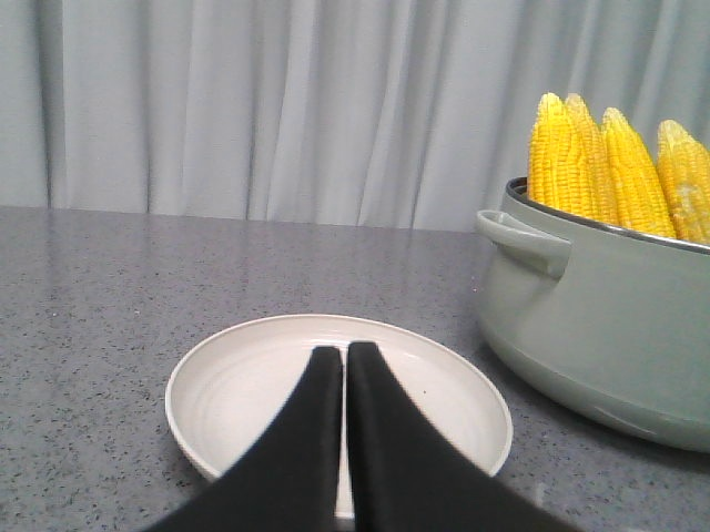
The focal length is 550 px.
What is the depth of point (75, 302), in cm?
46.2
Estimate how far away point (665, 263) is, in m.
0.31
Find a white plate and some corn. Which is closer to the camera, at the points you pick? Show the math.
White plate: at (230, 385), depth ≈ 34.4 cm
Corn: at (641, 204), depth ≈ 45.0 cm
Depths: 34.4 < 45.0
Closer: white plate
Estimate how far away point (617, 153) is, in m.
0.48
